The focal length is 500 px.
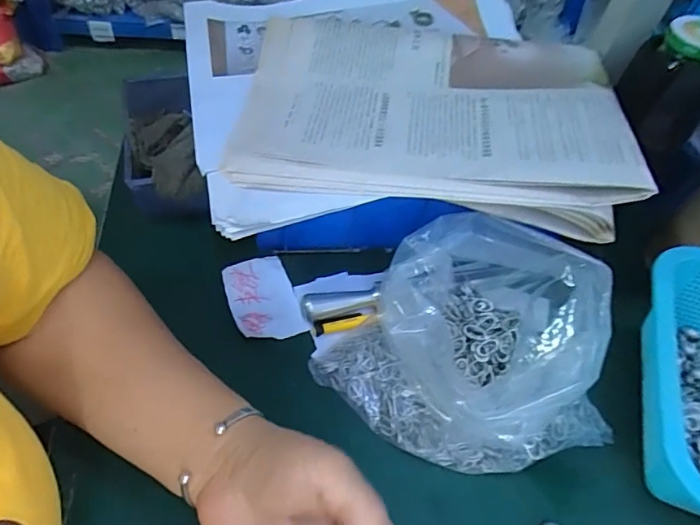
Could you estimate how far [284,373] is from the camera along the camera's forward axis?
403 mm

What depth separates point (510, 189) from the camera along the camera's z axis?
13.41 inches

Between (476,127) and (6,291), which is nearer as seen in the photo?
(6,291)

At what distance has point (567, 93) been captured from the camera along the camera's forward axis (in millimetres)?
390

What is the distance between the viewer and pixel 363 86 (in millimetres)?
402

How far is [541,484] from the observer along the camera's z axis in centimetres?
33.8

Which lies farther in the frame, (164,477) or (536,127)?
(536,127)

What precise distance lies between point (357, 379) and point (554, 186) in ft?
0.603

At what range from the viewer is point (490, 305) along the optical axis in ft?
1.247

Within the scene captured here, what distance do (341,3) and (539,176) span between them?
263mm

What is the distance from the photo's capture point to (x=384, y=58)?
1.381ft

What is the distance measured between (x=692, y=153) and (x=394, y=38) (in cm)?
29.1

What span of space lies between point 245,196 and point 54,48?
2226 mm

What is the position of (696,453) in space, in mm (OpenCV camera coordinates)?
(230, 128, 358)

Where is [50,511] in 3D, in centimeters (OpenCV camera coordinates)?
(-13.4, 11.1, 21.1)

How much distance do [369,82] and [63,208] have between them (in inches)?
9.94

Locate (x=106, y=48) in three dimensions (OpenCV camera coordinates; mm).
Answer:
(-1024, -900, 2008)

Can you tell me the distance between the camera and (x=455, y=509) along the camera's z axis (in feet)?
1.072

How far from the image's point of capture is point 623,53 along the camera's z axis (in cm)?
42.6

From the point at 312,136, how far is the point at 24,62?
208.6 centimetres

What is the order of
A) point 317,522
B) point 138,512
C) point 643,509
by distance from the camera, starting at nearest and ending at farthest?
point 317,522 < point 138,512 < point 643,509

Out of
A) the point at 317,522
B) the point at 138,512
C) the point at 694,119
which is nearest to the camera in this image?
the point at 317,522
